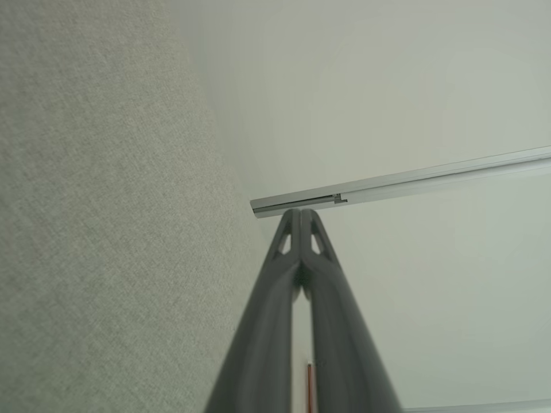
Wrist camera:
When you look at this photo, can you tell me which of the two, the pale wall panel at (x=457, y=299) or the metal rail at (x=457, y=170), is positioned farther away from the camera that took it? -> the pale wall panel
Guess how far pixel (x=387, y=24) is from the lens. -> about 537 millimetres
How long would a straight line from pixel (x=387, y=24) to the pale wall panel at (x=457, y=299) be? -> about 813 millimetres
